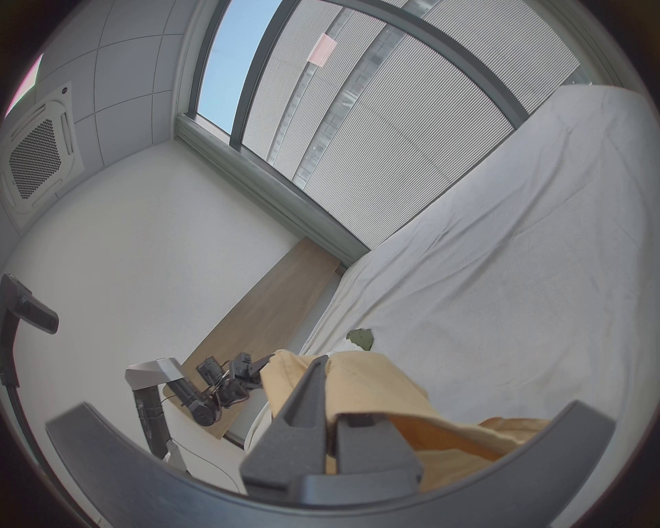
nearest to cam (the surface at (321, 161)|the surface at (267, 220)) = surface at (321, 161)
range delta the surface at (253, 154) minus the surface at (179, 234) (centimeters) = 39
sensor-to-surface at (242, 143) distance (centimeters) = 141
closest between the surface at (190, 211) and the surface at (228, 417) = surface at (228, 417)
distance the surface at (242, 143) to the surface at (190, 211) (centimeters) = 83
